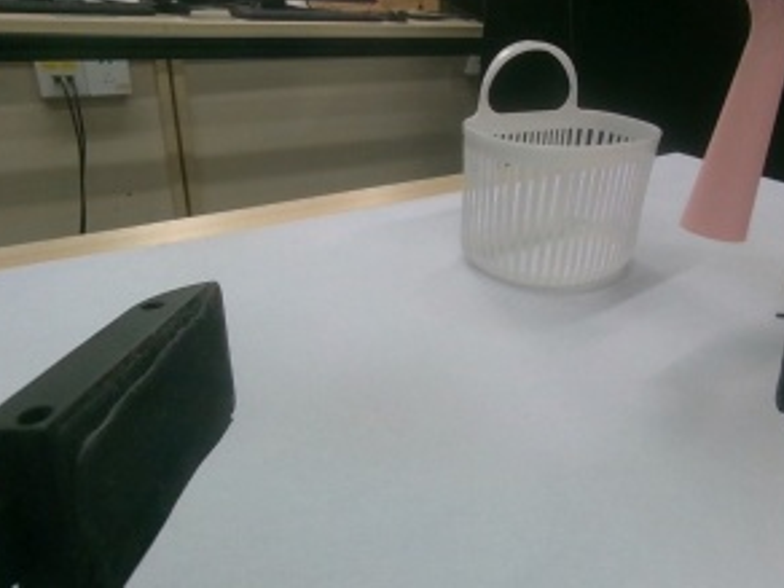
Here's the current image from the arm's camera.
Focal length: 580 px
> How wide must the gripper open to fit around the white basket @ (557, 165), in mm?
118 mm.
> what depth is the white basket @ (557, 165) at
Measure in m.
0.327 m.
